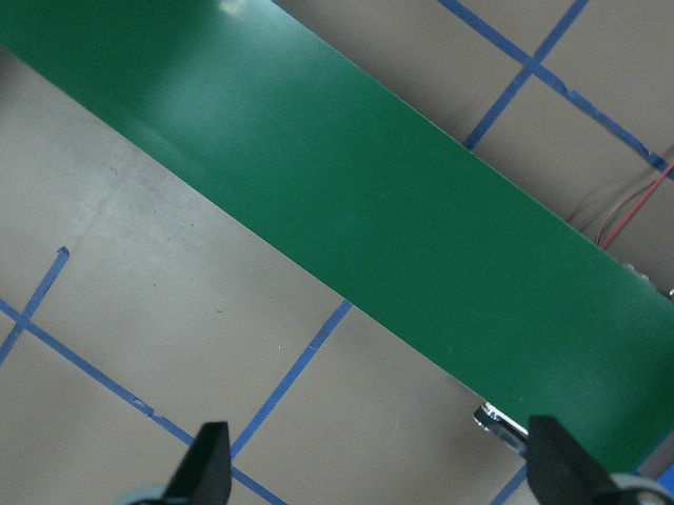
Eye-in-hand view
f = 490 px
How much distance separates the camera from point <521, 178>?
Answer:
0.432 meters
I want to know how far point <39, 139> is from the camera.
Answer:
0.454 meters
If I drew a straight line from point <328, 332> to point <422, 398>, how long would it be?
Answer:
0.111 meters
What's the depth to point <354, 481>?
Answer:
0.484 meters
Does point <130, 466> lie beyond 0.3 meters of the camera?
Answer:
yes
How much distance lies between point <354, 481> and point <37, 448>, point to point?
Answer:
0.330 meters
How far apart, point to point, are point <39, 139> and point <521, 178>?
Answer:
0.446 meters
